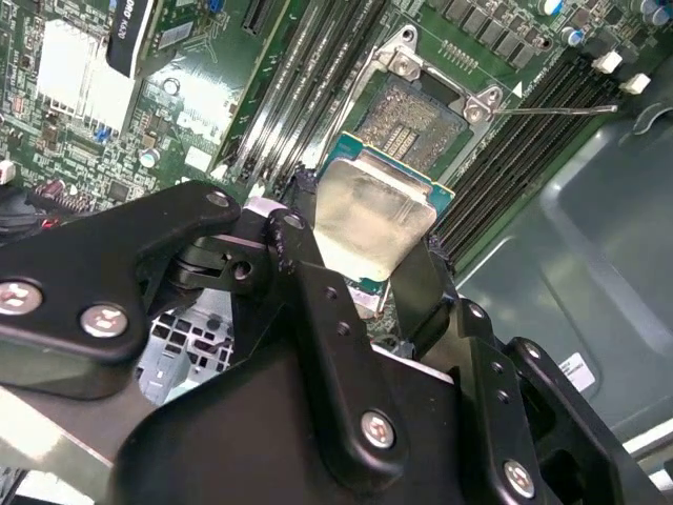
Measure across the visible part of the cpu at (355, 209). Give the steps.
Actual size ≈ 4.2 cm
Endpoints: (317, 186), (414, 245)
Apparent size = √((414 - 317)² + (245 - 186)²) = 114 px
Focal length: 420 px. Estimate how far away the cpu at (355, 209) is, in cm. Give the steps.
Depth = focal length × actual size / apparent size = 420 × 4.2 / 114 = 15.5 cm
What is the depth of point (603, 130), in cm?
22.8
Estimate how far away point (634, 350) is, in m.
0.164
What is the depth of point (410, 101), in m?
0.219
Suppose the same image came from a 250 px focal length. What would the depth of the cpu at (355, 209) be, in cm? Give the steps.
Depth = focal length × actual size / apparent size = 250 × 4.2 / 114 = 9.2 cm
